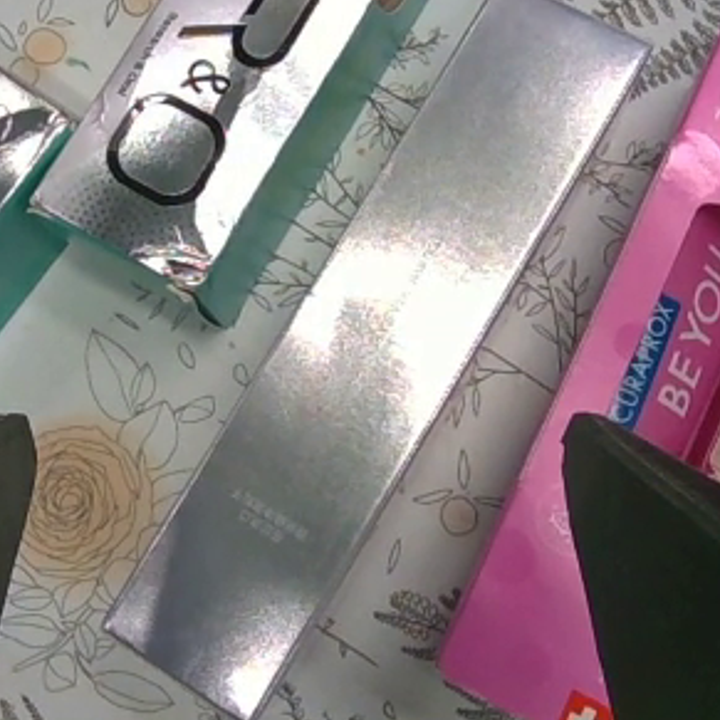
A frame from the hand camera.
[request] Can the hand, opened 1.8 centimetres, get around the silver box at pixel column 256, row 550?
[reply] no
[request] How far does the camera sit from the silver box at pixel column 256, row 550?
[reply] Maybe 0.198 metres.
